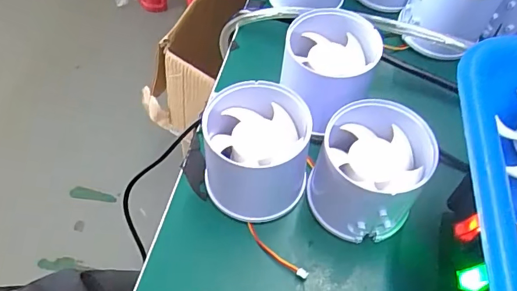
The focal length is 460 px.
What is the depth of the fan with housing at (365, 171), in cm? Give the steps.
Endpoints: (374, 99), (374, 241)
True span ≈ 7.2 cm
Span in the image = 241 − 99 = 142 px
Distance from the camera = focal length × true span ÷ span in the image = 460 × 7.2 ÷ 142 = 23.3 cm
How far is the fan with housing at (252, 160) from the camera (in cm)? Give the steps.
Endpoints: (256, 81), (256, 222)
True span ≈ 7.3 cm
Span in the image = 222 − 81 = 141 px
Distance from the camera = focal length × true span ÷ span in the image = 460 × 7.3 ÷ 141 = 23.8 cm
